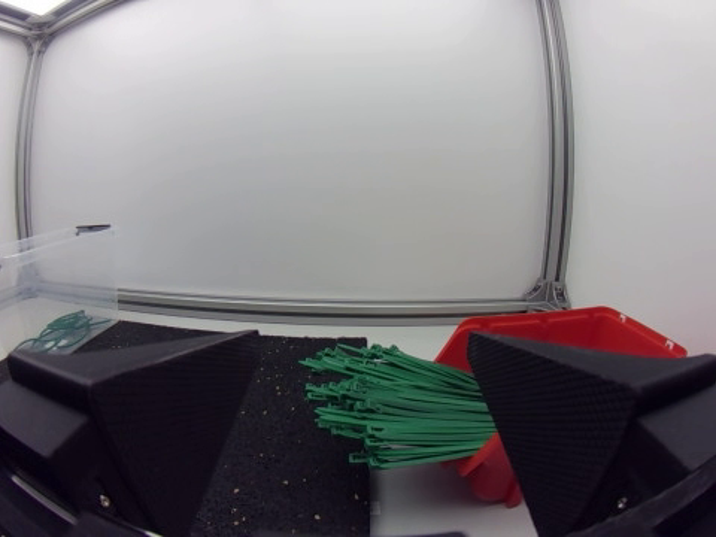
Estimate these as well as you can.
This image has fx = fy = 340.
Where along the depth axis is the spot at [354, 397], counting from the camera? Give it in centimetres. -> roughly 23.2 centimetres
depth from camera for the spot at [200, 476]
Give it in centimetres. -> roughly 6.6 centimetres
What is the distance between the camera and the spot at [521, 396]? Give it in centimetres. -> roughly 7.1 centimetres
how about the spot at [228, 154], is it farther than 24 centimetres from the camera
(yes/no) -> yes
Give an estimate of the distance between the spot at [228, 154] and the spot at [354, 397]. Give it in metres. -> roughly 0.528 metres
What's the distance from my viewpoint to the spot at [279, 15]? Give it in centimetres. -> roughly 51.4 centimetres
